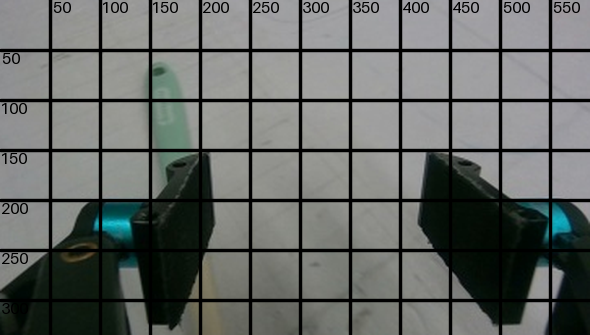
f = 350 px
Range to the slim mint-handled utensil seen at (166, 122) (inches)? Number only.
6.4
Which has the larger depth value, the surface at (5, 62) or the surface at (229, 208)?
surface at (5, 62)
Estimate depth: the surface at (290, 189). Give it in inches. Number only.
6.0
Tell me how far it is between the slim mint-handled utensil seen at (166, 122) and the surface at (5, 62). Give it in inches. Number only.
4.1
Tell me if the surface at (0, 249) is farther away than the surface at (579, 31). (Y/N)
N.
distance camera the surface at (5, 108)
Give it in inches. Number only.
6.6
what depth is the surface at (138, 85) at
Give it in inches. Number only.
7.0
